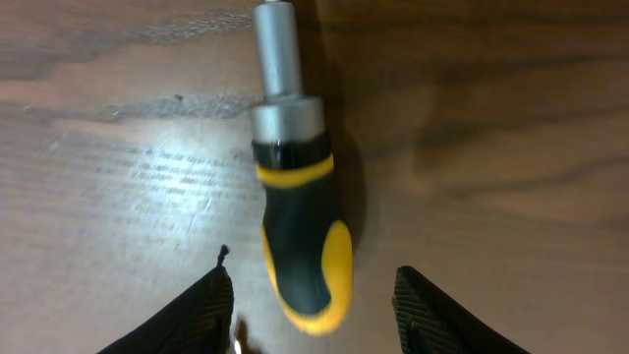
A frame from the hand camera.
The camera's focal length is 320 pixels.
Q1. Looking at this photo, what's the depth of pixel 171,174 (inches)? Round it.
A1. About 5in

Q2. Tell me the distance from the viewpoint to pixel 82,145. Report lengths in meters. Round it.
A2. About 0.12m

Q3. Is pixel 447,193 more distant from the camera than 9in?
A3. No

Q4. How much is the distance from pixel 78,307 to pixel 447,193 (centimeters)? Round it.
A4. About 18cm

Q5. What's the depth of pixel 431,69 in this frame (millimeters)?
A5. About 102mm

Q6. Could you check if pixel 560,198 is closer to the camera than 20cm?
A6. Yes

